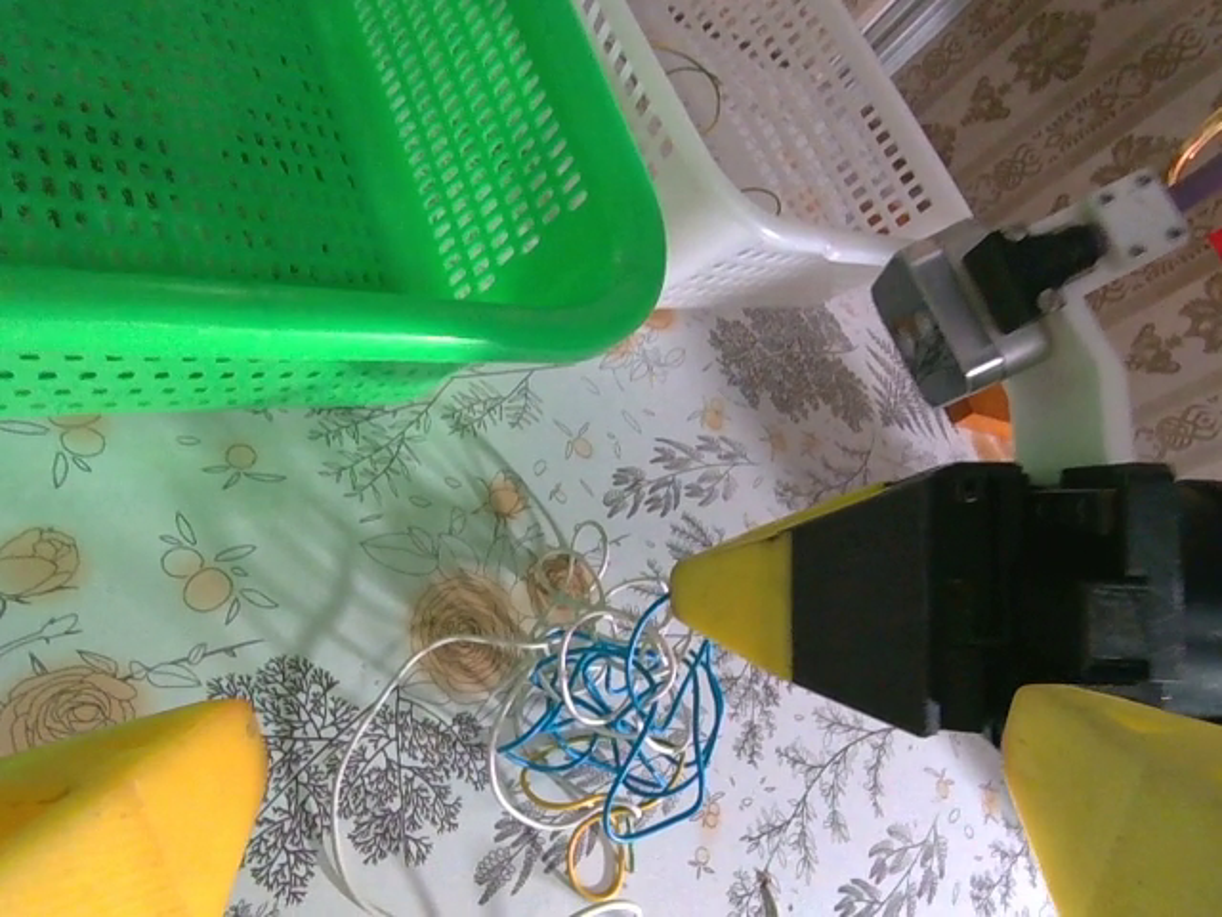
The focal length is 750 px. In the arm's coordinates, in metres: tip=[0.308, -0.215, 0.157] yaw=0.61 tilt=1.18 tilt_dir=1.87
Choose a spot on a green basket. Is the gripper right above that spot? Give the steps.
Green basket: pixel (273, 201)
Spot straight below the gripper: (305, 862)
Error right in the picture ≈ -0.064 m
Error up in the picture ≈ 0.205 m
Picture right, in the arm's axes = (cos(yaw), sin(yaw)) = (cos(0.61), sin(0.61)) = (0.820, 0.573)
Picture up, in the arm's axes = (-sin(yaw), cos(yaw)) = (-0.573, 0.820)
Move = error right · picture right + error up · picture up = -0.064 · (0.820, 0.573) + 0.205 · (-0.573, 0.820) = (-0.170, 0.131) m
Target = tip + move = (0.308, -0.215) + (-0.170, 0.131) = (0.138, -0.084) m
Length of the move = √((-0.170)² + 0.131²) = 0.215 m
Lined up (within 0.02 m)? 0.215 ≥ 0.02, so no
